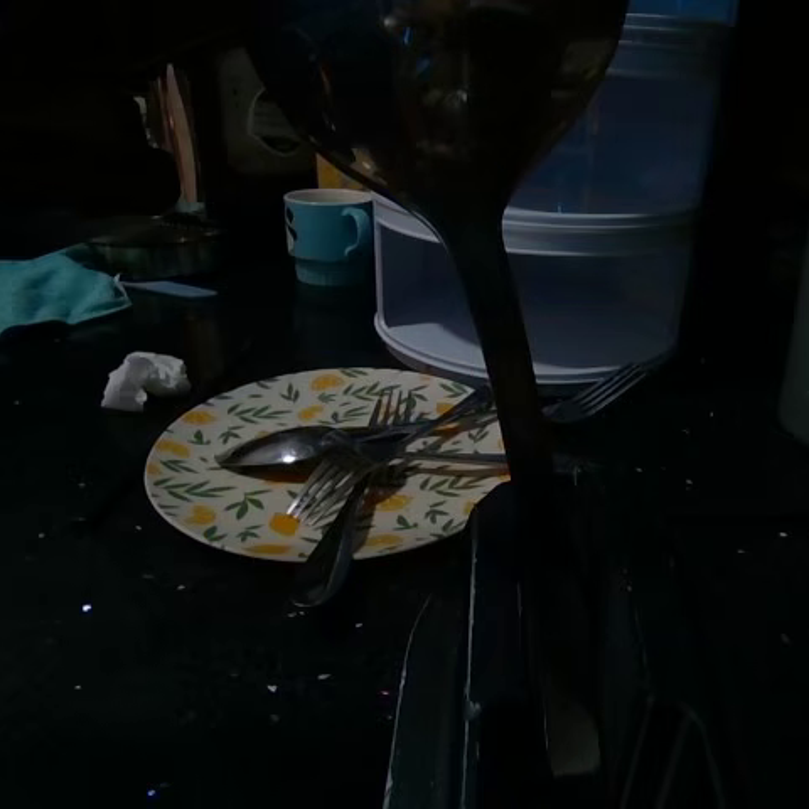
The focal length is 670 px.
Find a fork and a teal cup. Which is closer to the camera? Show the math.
Fork: pixel (346, 471), depth ≈ 33.4 cm
Teal cup: pixel (326, 219), depth ≈ 60.1 cm
Depths: 33.4 < 60.1
Closer to the camera: fork
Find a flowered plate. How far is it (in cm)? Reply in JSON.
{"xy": [233, 513], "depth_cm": 30.8}
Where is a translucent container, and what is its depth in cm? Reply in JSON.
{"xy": [570, 253], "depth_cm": 39.1}
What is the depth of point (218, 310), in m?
0.556
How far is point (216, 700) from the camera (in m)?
0.221
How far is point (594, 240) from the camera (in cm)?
39.0
